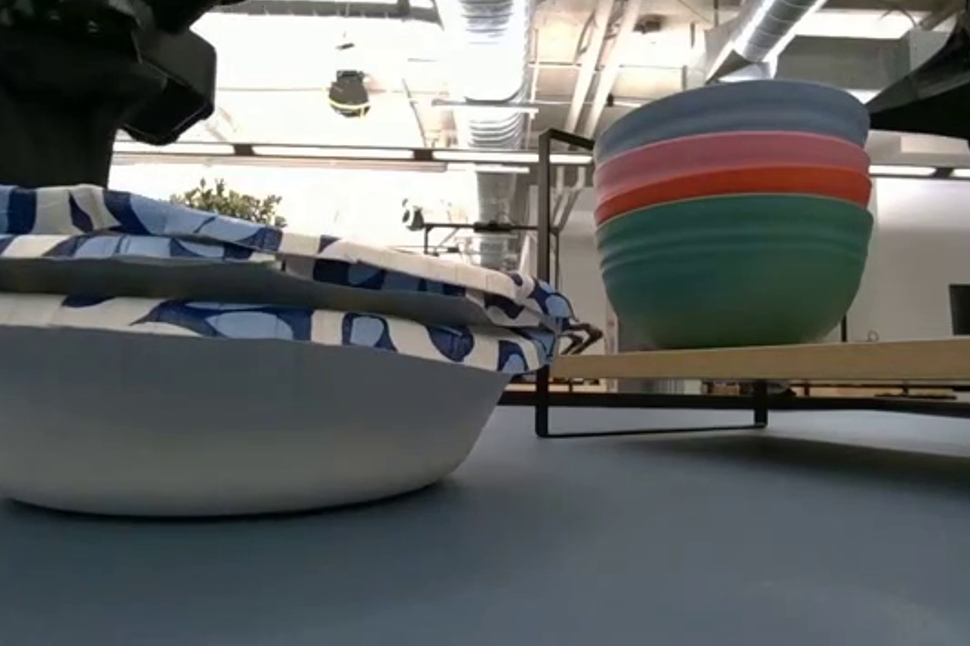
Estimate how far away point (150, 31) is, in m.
0.235
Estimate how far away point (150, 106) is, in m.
0.257
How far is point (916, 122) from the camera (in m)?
0.414
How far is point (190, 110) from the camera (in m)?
0.262
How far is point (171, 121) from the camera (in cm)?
26.6
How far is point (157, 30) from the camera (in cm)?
23.9
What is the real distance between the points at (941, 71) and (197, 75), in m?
0.444
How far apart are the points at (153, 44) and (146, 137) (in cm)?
5.0
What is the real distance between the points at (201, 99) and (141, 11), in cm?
3.7
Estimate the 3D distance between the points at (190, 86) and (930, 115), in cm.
45.9
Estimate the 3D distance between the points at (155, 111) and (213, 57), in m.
0.035
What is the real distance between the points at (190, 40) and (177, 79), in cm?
1.9
